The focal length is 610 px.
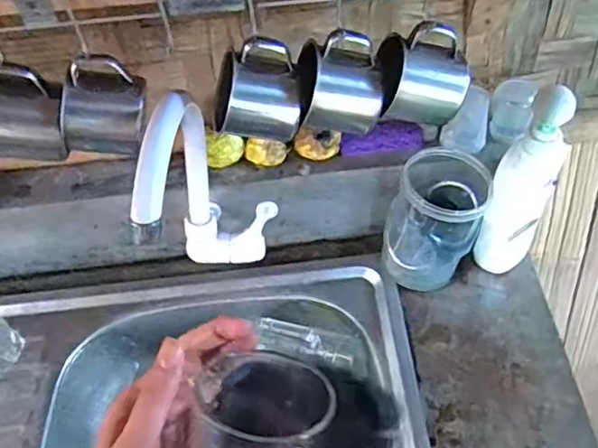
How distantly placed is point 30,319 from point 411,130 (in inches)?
20.51

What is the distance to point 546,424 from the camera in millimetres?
626

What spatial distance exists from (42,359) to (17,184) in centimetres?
21.3

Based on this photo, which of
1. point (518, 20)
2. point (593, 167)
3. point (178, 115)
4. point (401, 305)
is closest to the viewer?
point (178, 115)

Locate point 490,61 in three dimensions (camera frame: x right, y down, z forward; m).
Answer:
(0.215, -0.182, 0.680)

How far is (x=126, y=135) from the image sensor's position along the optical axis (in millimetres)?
485

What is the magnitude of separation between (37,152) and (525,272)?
0.550 meters

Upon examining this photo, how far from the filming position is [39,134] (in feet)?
1.595

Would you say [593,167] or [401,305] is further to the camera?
[593,167]

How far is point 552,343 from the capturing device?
2.223 ft

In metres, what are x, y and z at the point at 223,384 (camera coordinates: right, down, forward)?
(-0.042, 0.090, 0.340)

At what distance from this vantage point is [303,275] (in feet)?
2.491

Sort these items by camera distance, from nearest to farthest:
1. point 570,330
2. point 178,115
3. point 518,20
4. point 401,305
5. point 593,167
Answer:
point 178,115, point 518,20, point 401,305, point 593,167, point 570,330

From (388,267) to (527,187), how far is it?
0.189 metres

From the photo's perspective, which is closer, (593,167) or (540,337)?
(540,337)

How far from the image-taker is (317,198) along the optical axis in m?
0.742

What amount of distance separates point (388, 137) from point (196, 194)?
0.234 meters

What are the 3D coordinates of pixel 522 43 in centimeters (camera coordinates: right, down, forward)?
(24.8, -20.0, 67.2)

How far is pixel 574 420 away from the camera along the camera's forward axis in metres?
0.625

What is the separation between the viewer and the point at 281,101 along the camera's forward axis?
0.474 meters

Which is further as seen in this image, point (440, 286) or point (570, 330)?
point (570, 330)

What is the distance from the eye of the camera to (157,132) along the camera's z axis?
17.27 inches

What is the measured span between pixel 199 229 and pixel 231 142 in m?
0.108
